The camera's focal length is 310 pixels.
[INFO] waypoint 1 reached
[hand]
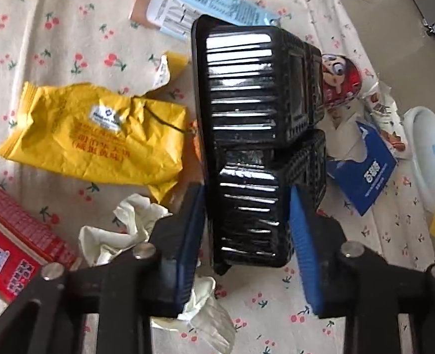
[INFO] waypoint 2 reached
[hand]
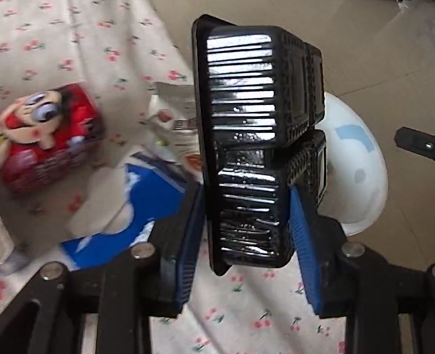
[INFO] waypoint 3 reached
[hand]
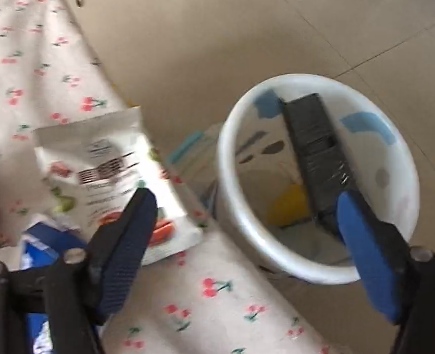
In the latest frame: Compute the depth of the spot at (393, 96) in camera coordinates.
72.4 centimetres
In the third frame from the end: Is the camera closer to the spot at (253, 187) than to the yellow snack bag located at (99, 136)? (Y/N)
Y
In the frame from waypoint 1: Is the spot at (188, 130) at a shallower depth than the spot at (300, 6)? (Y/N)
Y
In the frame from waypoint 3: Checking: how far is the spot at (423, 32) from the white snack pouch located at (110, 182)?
125.4 centimetres
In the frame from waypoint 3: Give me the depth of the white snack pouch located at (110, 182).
18.9 centimetres
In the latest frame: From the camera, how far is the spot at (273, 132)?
33.9 centimetres
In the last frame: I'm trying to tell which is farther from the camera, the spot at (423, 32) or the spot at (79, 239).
The spot at (423, 32)
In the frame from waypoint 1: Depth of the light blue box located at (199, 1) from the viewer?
20.1 centimetres
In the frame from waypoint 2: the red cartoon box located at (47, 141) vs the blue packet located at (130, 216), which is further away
The blue packet
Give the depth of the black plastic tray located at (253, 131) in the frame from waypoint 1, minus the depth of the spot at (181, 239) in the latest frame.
-7.2 centimetres
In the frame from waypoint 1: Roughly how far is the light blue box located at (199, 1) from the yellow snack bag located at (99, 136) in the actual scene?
12.2 centimetres
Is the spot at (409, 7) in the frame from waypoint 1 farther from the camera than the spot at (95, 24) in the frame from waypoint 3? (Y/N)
Y
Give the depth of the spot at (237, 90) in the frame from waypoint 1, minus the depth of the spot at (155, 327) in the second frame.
-9.1 centimetres
